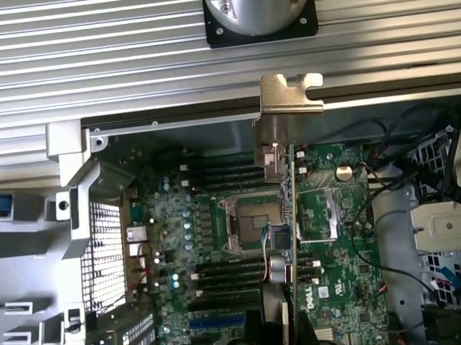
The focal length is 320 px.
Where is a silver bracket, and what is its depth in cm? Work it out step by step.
Position in the image: (446, 226)
Opposite edges: (454, 203), (458, 249)
Apparent size = √((458 - 454)² + (249 - 203)²) = 46 px
True size ≈ 4.5 cm
Distance = focal length · true size / apparent size = 320 · 4.5 / 46 = 31.3 cm
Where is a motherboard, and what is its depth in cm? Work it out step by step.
Position in the image: (207, 210)
Opposite edges: (138, 260), (376, 246)
Apparent size = √((376 - 138)² + (260 - 246)²) = 238 px
True size ≈ 29.6 cm
Distance = focal length · true size / apparent size = 320 · 29.6 / 238 = 39.8 cm
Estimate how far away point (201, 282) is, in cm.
38.7
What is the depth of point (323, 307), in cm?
38.7
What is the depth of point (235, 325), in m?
0.388
